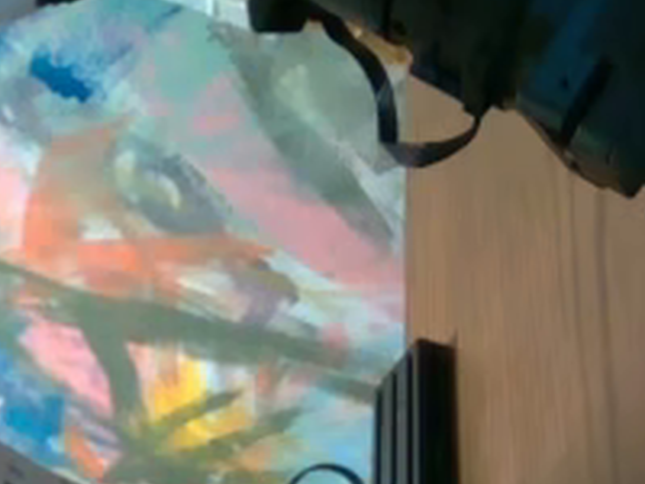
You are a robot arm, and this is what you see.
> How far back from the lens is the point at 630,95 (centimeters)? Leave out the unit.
24.2
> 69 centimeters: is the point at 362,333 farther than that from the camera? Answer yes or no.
Yes
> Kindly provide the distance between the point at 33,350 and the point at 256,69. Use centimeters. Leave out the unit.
51.9
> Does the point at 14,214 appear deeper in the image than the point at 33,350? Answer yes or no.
No
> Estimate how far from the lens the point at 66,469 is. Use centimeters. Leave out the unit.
144.0
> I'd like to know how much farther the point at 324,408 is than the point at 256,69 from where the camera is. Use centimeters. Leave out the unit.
36.1
